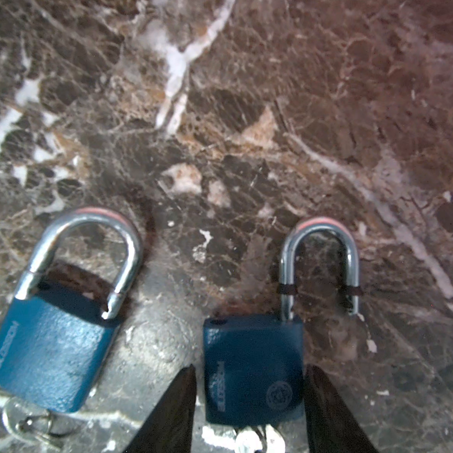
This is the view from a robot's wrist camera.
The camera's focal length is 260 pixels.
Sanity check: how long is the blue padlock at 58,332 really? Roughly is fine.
roughly 7cm
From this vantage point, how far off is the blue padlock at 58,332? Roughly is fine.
roughly 9cm
